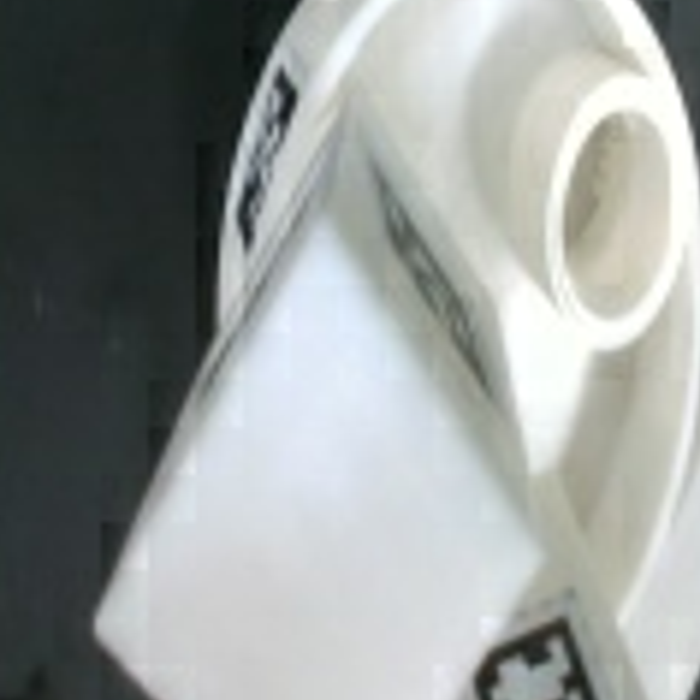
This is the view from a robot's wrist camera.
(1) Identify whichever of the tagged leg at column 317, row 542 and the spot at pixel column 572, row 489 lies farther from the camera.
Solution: The spot at pixel column 572, row 489 is deeper.
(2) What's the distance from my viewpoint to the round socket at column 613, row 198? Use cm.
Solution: 21 centimetres or so.
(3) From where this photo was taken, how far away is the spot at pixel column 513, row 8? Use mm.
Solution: Maybe 199 millimetres.
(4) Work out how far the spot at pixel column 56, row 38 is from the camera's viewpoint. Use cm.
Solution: 19 centimetres from the camera.
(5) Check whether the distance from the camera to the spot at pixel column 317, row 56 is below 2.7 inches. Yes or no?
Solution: No.
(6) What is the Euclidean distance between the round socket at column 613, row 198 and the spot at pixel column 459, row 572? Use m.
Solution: About 0.12 metres apart.
